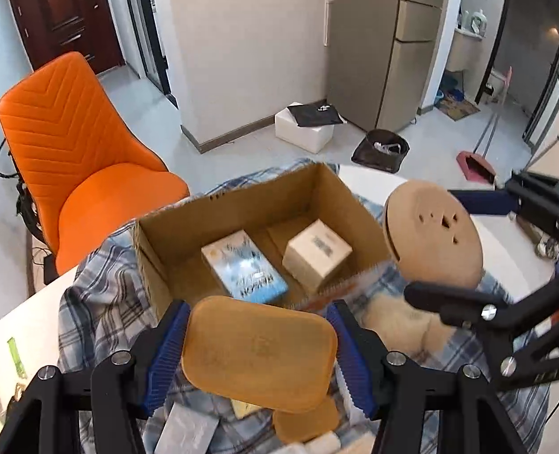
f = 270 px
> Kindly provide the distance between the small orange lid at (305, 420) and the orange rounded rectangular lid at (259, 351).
170mm
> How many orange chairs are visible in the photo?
There is one orange chair.
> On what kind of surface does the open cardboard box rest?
A table with a patterned cloth
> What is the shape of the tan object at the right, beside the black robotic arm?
Round and disc-like
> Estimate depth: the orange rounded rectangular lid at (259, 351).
96mm
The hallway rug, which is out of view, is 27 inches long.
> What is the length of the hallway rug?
27 inches
